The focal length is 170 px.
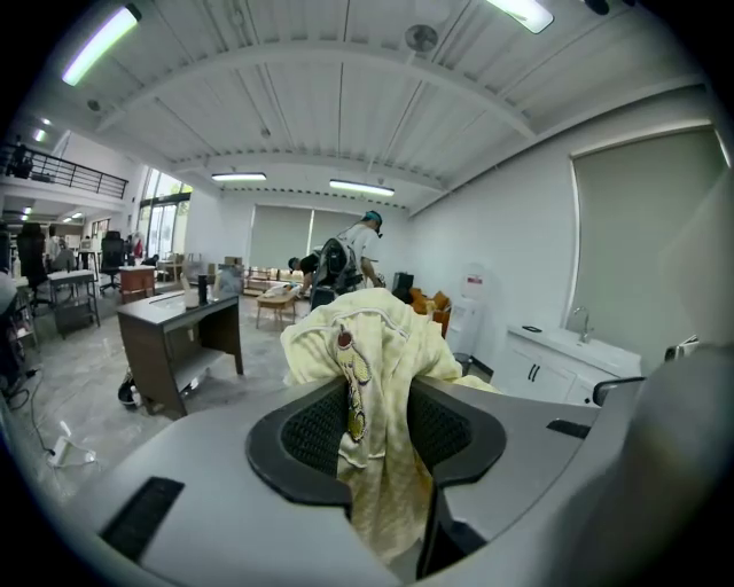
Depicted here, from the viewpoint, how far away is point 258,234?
3.534 metres

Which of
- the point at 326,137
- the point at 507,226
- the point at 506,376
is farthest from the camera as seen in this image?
the point at 326,137

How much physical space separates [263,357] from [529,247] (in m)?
3.042

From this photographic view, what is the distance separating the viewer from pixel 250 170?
2630mm

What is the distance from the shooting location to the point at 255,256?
360.0cm

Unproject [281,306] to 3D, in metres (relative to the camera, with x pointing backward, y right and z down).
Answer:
(-2.284, -1.263, 0.193)

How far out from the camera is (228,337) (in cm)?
119.5

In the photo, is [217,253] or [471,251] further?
[217,253]

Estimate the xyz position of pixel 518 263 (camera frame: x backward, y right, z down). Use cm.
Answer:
(-154.7, 160.9, -32.7)

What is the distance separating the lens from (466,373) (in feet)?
5.268

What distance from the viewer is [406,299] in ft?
11.958

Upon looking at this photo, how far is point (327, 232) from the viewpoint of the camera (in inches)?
148.23

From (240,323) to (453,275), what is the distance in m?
3.450

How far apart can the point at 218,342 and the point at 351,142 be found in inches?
114.59

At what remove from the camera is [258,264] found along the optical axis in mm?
3639

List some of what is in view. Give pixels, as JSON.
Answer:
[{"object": "cloth", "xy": [377, 334]}]

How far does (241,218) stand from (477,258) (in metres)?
4.965

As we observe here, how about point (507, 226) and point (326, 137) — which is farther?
point (326, 137)
